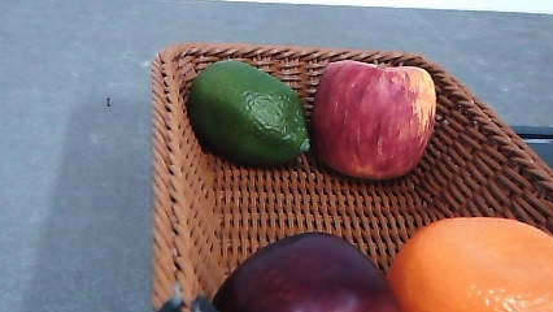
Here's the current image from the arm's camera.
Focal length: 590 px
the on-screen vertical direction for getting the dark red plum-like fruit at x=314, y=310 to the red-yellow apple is up
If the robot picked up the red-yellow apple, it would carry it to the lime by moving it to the left in the frame.
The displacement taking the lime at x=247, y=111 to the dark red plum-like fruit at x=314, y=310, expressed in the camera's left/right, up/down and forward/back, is 0.3in right, 3.3in down and 5.9in back.
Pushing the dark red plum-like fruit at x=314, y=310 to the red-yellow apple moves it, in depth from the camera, farther
